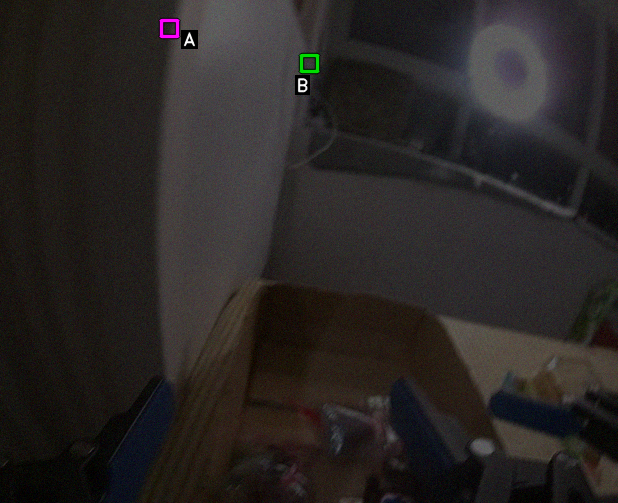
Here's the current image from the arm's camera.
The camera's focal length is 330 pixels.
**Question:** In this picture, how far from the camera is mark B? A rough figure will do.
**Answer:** 69 centimetres

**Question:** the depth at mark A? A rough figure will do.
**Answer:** 10 centimetres

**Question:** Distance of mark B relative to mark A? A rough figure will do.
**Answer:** 69 centimetres

